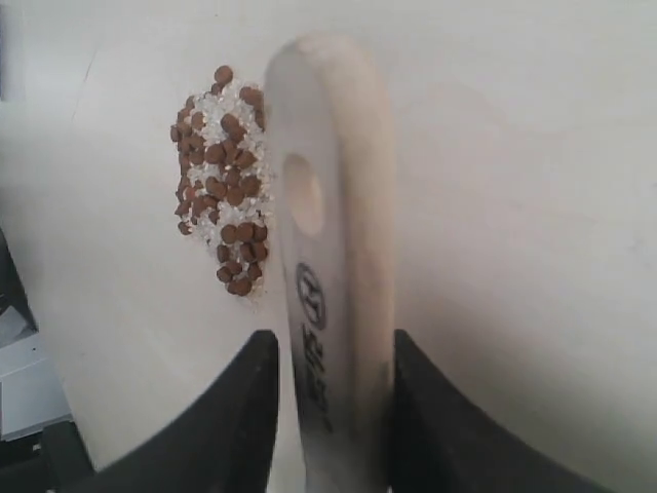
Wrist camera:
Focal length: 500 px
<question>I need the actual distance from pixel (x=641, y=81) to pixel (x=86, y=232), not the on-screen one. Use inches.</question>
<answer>18</answer>
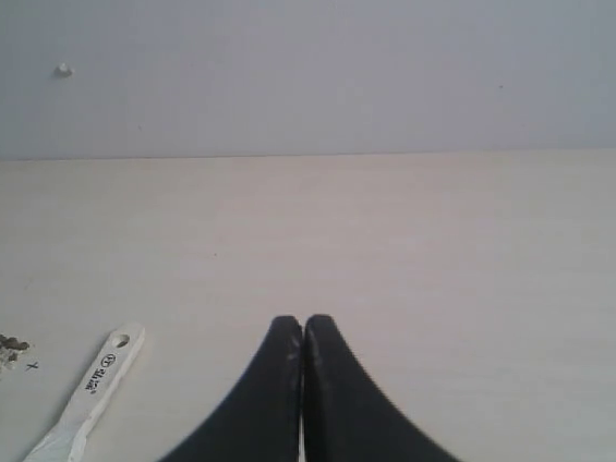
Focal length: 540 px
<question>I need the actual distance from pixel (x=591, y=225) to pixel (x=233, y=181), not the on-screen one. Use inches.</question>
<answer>15</answer>
